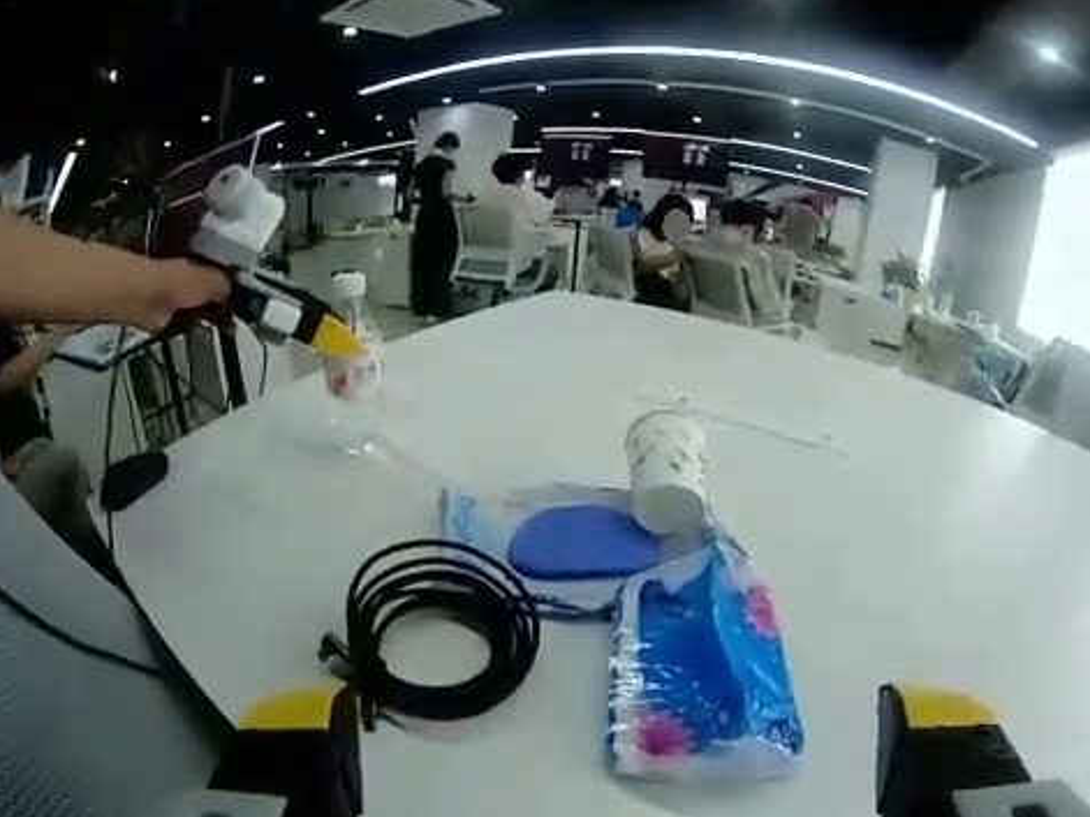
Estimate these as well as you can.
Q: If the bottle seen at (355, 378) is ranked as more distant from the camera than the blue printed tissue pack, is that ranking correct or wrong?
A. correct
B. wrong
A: A
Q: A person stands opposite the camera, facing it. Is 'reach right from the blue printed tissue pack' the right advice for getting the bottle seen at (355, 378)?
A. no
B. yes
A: B
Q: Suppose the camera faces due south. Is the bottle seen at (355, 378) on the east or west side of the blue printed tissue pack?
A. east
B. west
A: A
